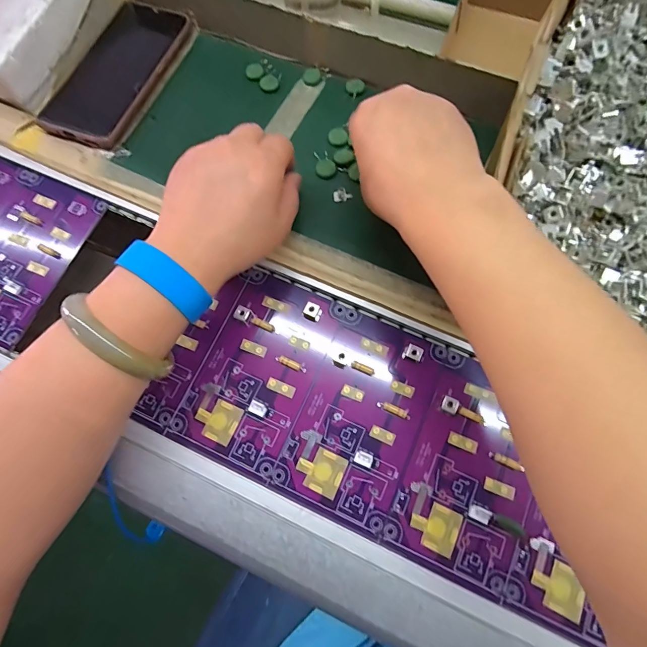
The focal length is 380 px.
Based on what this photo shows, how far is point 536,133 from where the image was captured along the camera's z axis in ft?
0.83

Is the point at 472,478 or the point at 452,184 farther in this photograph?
the point at 472,478

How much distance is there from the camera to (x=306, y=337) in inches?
11.51

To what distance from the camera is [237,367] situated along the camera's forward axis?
0.29m

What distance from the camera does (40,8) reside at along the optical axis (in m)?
0.34

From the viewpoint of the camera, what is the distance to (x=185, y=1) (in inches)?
14.19

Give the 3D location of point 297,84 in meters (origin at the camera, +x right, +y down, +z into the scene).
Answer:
(-0.025, -0.225, 0.355)

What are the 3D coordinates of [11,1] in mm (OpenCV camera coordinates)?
(-285, -294, 345)

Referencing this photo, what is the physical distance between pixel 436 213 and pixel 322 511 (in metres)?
0.20

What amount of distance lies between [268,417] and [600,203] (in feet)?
0.92

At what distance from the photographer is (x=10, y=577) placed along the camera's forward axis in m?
0.19

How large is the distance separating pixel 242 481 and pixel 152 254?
0.16 metres

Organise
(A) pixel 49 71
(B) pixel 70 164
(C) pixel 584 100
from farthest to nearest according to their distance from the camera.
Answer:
(A) pixel 49 71, (B) pixel 70 164, (C) pixel 584 100

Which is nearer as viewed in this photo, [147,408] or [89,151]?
[147,408]

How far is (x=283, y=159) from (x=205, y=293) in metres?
0.10

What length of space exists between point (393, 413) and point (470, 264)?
13.4 centimetres

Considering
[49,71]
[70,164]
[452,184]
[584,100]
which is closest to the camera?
[452,184]

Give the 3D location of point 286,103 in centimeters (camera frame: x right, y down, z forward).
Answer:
(-3.4, -20.5, 35.1)

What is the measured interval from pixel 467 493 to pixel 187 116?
0.39 metres

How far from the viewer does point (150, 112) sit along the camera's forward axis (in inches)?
13.72

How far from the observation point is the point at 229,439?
0.27 m

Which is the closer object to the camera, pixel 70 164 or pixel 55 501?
pixel 55 501

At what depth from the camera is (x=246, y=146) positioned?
23.9cm
